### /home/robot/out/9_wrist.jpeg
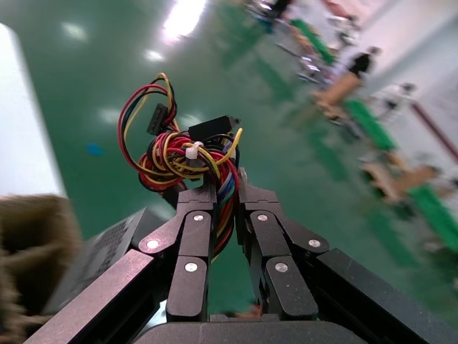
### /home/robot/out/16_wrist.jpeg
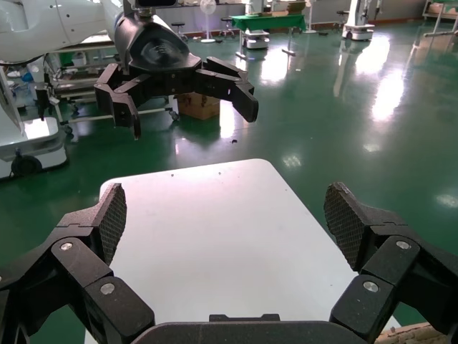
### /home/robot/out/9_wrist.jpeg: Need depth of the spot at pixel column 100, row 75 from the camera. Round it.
roughly 7 ft

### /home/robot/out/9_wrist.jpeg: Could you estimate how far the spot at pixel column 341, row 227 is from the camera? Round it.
roughly 12 ft

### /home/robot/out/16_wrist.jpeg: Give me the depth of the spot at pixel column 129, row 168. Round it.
roughly 7 ft

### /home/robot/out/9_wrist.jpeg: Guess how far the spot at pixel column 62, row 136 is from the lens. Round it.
roughly 5 ft

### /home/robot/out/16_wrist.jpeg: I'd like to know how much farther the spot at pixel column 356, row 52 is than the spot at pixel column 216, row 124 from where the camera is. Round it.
roughly 8 ft

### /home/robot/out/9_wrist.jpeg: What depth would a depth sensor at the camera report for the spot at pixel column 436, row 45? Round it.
roughly 19 ft

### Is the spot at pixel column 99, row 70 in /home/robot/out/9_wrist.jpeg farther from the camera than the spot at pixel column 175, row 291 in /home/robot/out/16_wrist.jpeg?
yes

